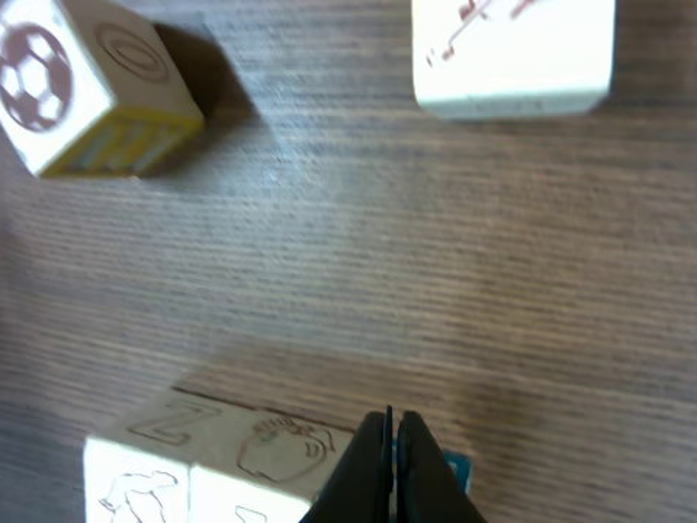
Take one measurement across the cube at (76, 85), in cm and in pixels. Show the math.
Actual size ≈ 4.0 cm
Opposite edges: (3, 128), (159, 38)
Apparent size = √((159 − 3)² + (128 − 38)²) = 180 px
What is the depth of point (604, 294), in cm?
10.4
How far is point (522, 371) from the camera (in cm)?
11.1
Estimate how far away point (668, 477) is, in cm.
10.7
